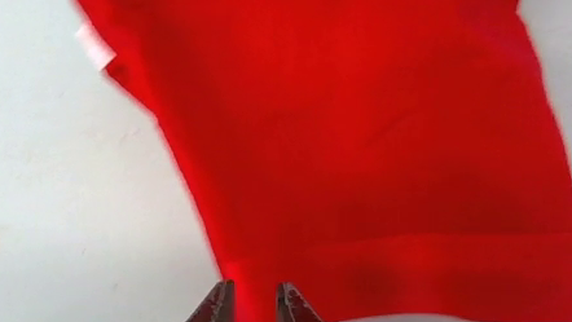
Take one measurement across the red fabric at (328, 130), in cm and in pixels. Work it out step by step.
Physical size ≈ 16.2 cm
Opposite edges: (171, 149), (549, 105)
Size in the image = √((549 − 171)² + (149 − 105)²) = 381 px
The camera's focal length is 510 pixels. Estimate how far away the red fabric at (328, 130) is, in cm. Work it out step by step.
Depth = focal length × physical size ÷ size in the image = 510 × 16.2 ÷ 381 = 21.7 cm
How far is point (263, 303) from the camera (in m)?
0.23
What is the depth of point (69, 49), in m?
0.25
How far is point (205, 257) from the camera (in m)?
0.25
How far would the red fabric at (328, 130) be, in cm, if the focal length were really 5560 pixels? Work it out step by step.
Depth = focal length × physical size ÷ size in the image = 5560 × 16.2 ÷ 381 = 236.4 cm
